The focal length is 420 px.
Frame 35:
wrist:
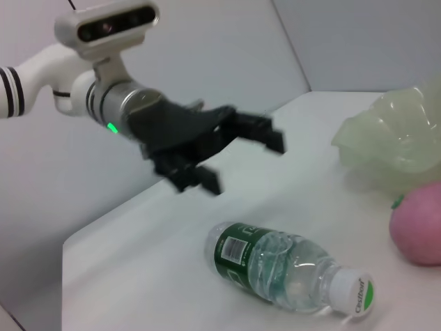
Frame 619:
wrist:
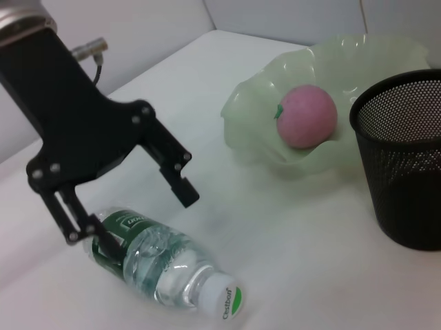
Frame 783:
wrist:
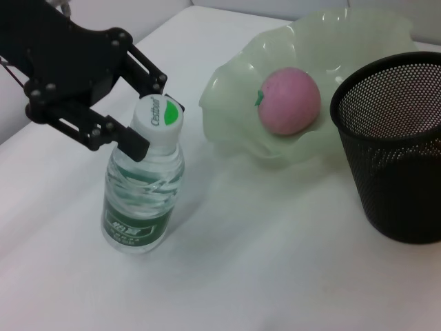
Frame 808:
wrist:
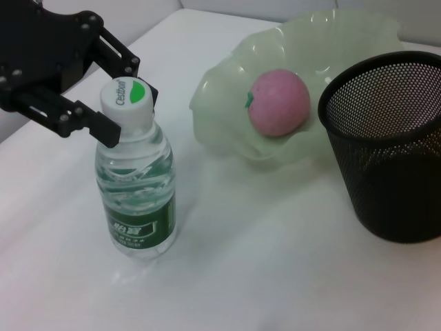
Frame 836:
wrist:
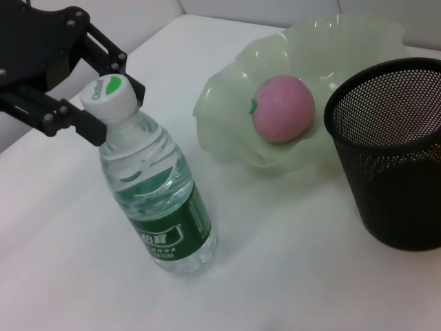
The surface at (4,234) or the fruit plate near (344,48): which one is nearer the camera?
the fruit plate near (344,48)
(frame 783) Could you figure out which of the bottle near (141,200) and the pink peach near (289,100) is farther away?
the pink peach
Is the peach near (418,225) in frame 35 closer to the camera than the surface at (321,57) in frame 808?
yes
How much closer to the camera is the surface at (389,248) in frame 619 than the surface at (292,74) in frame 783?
8.1 cm
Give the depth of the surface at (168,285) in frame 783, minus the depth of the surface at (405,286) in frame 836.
8.4 cm
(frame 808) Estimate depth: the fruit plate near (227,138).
about 40.0 cm
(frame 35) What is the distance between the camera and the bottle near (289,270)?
about 33.5 cm
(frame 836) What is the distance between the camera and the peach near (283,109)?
about 38.9 cm
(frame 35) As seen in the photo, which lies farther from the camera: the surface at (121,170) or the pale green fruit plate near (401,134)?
the surface at (121,170)
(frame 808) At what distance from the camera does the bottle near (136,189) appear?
about 30.5 cm
